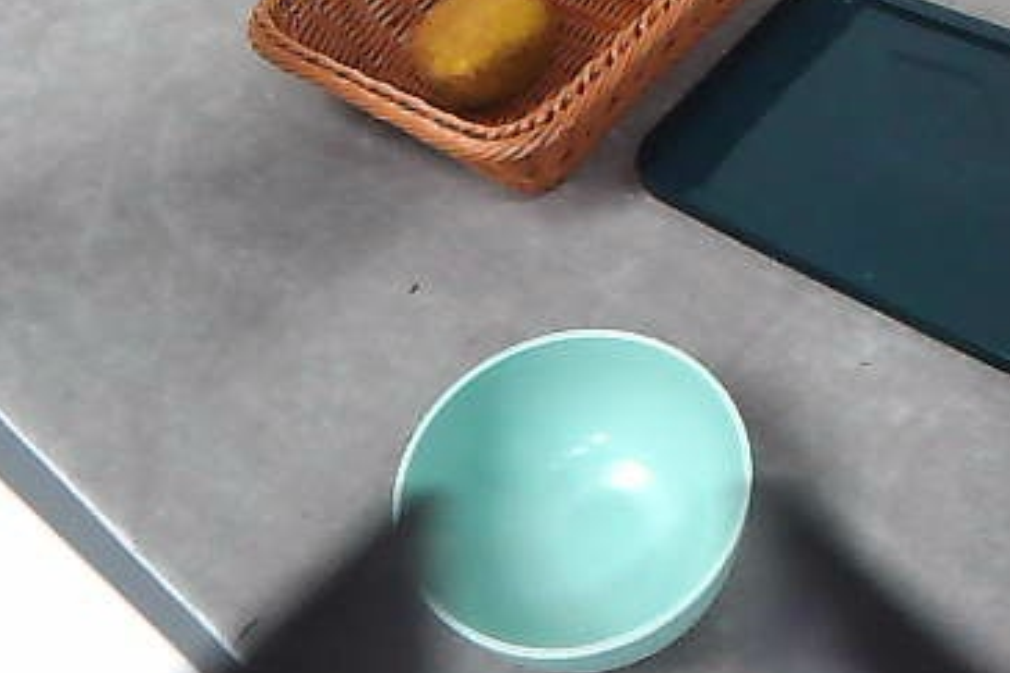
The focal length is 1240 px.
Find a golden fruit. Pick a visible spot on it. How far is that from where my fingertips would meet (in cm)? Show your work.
Where the fingertips would meet: pixel (599, 523), depth ≈ 12.3 cm
Golden fruit: pixel (485, 37), depth ≈ 56.1 cm
Ahead = object depth - fingertip depth = 56.1 - 12.3 = 43.8 cm
Right of the fingertips ≈ -4.8 cm
Down from the fingertips ≈ -11.4 cm
Distance = sqrt(ahead^2 + right^2 + down^2) = sqrt(43.8^2 + (-4.8)^2 + (-11.4)^2) = 45.5 cm
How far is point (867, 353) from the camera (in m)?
0.483
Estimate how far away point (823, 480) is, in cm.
45.3
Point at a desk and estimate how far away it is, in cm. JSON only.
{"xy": [125, 200], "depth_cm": 61.9}
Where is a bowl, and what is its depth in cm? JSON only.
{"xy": [576, 494], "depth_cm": 45.4}
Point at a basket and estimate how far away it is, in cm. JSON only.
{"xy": [374, 6], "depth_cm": 63.3}
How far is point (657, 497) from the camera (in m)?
0.444
